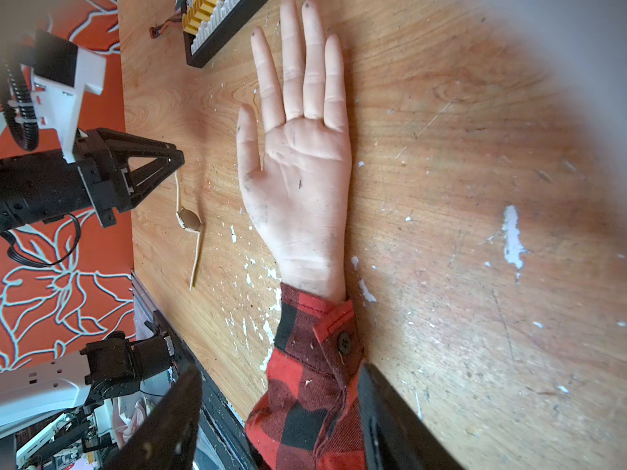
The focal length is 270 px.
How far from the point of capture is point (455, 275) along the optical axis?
163mm

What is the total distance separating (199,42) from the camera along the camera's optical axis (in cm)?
28.2

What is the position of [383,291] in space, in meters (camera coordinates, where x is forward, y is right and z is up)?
(0.194, 0.046, -0.036)

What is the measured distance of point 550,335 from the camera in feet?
0.463

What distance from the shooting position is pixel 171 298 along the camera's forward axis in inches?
19.57

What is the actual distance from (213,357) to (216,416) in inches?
3.71

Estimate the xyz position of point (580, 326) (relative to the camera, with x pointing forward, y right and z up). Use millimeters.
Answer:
(134, 115, -37)

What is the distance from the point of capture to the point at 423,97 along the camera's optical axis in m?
0.162

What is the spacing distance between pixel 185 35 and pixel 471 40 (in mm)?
308

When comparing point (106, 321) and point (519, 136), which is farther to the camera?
point (106, 321)

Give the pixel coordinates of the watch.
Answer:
[187, 220]

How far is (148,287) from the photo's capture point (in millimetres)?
601

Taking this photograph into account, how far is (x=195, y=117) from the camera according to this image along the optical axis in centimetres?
34.5

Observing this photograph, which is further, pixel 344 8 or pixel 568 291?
pixel 344 8

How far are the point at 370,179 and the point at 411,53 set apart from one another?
0.232 feet

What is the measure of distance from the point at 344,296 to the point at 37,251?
0.737 metres

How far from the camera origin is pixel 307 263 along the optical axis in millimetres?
192
